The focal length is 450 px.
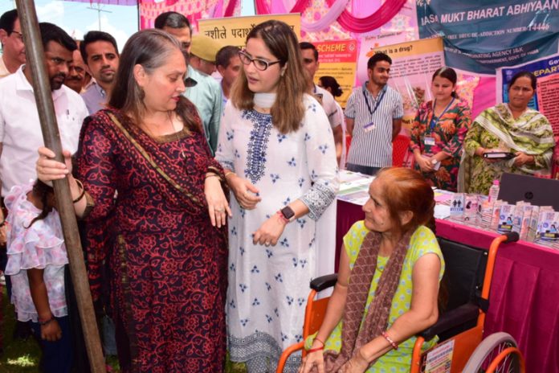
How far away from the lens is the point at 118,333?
189 cm

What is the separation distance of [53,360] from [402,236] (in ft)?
6.68

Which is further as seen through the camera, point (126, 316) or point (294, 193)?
point (294, 193)

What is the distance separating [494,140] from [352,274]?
2882 mm

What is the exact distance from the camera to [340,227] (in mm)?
3656

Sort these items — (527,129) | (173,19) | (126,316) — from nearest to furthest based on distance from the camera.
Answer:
1. (126,316)
2. (173,19)
3. (527,129)

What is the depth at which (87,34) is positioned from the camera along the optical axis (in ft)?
10.8

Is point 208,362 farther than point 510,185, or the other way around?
point 510,185

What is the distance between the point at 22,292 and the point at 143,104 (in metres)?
1.49

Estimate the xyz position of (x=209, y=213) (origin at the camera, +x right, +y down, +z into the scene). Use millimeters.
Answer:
(-280, 107, 1791)

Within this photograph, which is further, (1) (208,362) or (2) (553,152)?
(2) (553,152)

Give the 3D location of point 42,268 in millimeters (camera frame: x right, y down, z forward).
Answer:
(-1223, 420, 2316)

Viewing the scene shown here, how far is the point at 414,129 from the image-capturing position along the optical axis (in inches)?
191

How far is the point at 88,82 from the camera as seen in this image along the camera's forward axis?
507cm

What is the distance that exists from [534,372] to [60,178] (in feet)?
8.44

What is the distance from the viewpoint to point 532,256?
7.79 feet

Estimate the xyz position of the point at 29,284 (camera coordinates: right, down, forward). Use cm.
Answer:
(-135, 53, 242)

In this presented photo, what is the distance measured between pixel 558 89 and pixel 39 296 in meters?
4.88

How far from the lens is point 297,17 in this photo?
5145mm

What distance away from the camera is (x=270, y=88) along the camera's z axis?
6.94 feet

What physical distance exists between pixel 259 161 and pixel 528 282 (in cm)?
158

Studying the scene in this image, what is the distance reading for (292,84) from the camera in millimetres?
2111

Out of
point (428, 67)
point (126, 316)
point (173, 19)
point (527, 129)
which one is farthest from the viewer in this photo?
point (428, 67)
